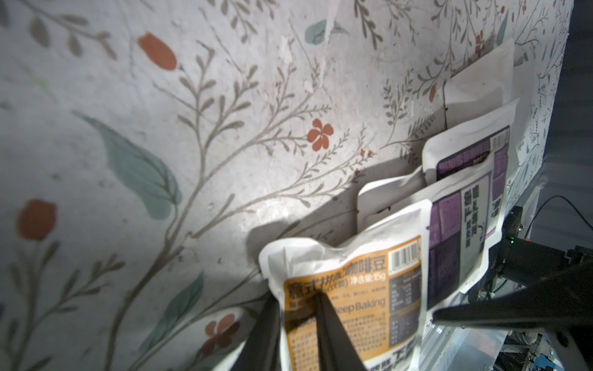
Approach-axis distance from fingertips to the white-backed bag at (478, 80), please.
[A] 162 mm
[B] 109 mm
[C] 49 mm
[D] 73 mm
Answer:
[B]
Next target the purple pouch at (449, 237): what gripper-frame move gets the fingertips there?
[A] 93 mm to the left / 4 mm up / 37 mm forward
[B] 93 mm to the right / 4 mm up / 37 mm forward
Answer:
[B]
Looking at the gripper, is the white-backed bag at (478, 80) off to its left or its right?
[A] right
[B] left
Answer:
[A]
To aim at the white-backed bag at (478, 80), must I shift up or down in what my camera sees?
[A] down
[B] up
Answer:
[B]
